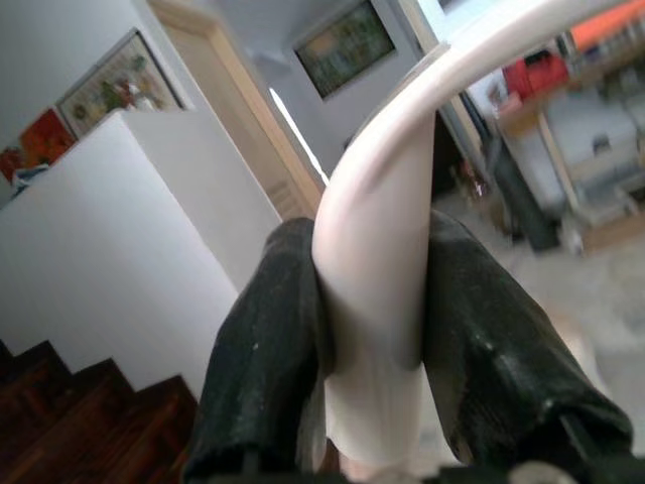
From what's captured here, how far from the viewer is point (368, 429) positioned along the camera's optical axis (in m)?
0.09

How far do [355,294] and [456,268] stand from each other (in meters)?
0.02

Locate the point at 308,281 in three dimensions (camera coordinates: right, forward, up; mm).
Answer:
(-2, 66, -8)

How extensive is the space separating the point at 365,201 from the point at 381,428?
55 millimetres

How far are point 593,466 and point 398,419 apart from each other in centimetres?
3.6

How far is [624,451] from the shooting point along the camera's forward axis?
0.215 ft

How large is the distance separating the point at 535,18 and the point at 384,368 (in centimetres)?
6.5

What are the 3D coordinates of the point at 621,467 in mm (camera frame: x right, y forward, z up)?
(52, 71, -41)

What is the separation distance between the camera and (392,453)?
0.317 feet

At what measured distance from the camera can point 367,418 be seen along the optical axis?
0.09m

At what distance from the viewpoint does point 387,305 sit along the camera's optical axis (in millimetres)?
69

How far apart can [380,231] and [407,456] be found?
71 millimetres

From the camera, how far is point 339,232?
0.210 ft

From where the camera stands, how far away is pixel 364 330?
0.237ft

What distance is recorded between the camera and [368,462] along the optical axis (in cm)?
9.7

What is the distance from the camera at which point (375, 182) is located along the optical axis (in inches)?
2.37

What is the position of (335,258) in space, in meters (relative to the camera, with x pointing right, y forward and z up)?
(0.002, 0.066, -0.004)
